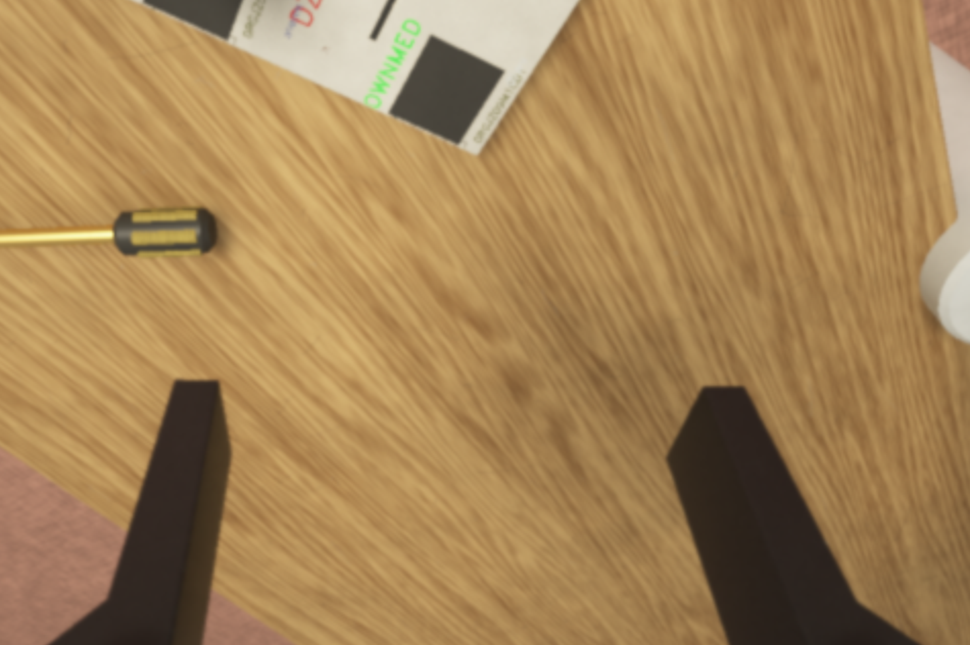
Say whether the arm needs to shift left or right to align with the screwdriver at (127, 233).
left
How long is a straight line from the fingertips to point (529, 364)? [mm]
approximately 285 mm
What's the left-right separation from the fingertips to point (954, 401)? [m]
0.310 m to the right
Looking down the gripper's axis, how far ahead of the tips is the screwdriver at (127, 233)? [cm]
approximately 17.8 cm
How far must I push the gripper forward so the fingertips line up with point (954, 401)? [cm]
approximately 17.9 cm
